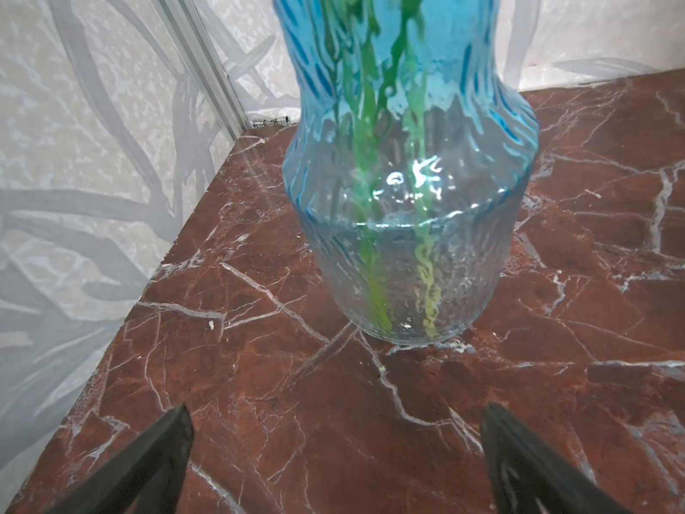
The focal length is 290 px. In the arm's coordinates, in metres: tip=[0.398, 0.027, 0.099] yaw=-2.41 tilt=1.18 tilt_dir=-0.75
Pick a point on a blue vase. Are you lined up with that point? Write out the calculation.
Blue vase: pixel (406, 223)
Spot straight below the gripper: (372, 458)
Offset right in the picture: about 0.033 m
Offset up in the picture: about 0.056 m
Picture right, in the arm's axes = (cos(yaw), sin(yaw)) = (cos(-2.41), sin(-2.41)) = (-0.744, -0.668)
Picture up, in the arm's axes = (-sin(yaw), cos(yaw)) = (0.668, -0.744)
Move = offset right * picture right + offset up * picture up = 0.033 * (-0.744, -0.668) + 0.056 * (0.668, -0.744) = (0.013, -0.064) m
Goal = tip + move = (0.398, 0.027) + (0.013, -0.064) = (0.411, -0.037) m
Distance to move = sqrt(0.013^2 + (-0.064)^2) = 0.065 m
Lined up (within 0.02 m)? 0.065 >= 0.02, so no
